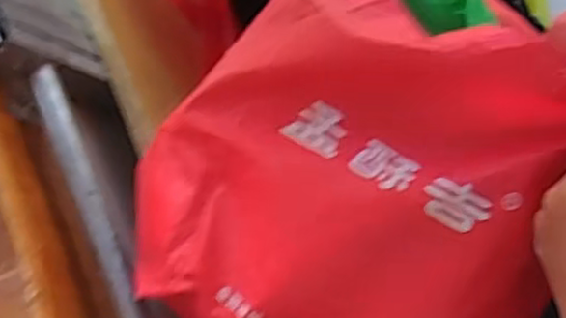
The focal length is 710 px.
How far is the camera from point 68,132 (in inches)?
19.33

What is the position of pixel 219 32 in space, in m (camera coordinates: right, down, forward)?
(-0.054, -0.113, 0.651)

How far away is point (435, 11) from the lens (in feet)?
1.56

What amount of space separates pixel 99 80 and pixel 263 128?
0.19 meters

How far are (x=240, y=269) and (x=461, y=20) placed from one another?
0.740 ft

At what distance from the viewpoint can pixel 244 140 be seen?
16.10 inches

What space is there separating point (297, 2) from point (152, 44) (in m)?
0.21

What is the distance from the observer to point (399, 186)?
367mm

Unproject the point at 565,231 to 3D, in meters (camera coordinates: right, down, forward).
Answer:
(0.125, 0.033, 0.301)

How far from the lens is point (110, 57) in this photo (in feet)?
1.83

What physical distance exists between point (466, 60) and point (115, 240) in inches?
9.85

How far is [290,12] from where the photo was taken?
0.41 meters

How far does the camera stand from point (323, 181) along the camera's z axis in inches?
14.84

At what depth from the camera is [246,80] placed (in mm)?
403

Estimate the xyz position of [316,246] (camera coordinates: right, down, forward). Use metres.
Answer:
(0.018, 0.046, 0.377)

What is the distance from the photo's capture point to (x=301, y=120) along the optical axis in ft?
1.31
